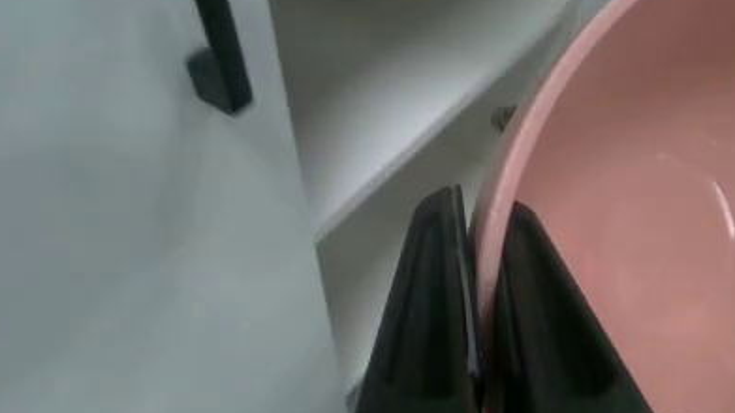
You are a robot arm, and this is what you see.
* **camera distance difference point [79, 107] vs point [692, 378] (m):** 0.059
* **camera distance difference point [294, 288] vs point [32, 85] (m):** 0.202
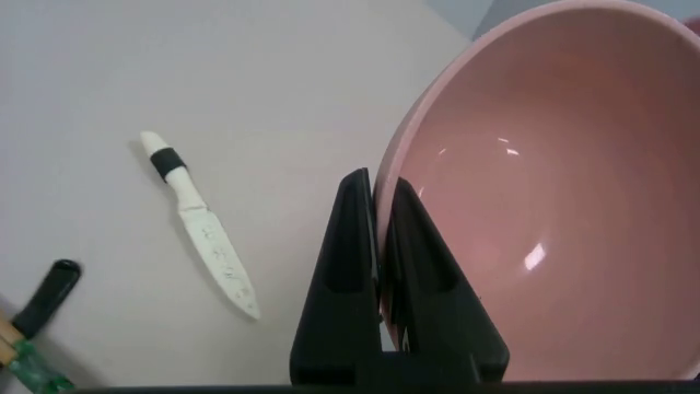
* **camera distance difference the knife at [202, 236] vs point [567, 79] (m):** 0.158
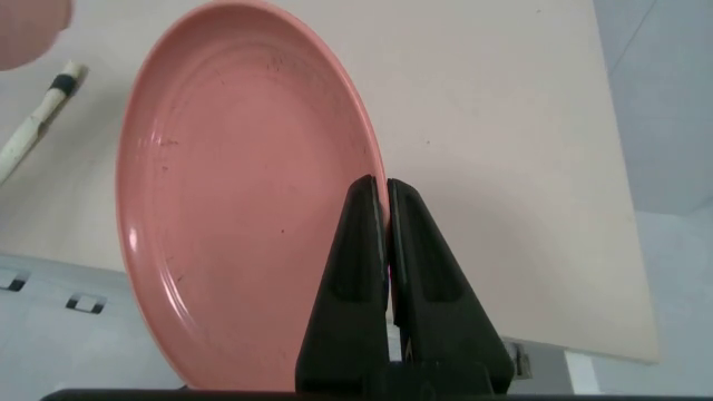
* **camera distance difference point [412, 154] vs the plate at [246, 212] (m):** 0.208
